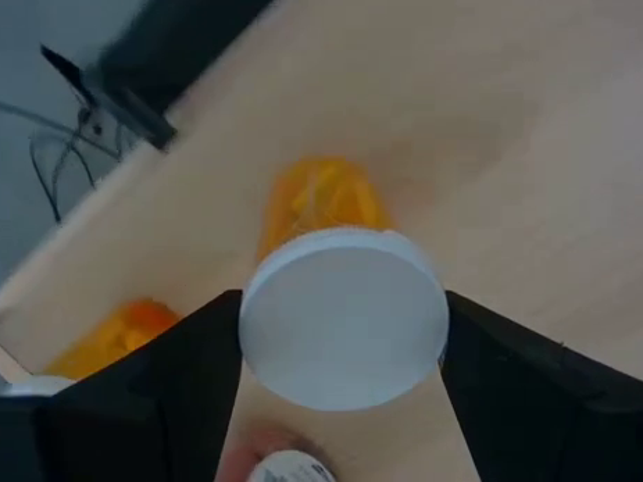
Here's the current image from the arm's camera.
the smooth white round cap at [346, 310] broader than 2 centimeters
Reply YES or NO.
YES
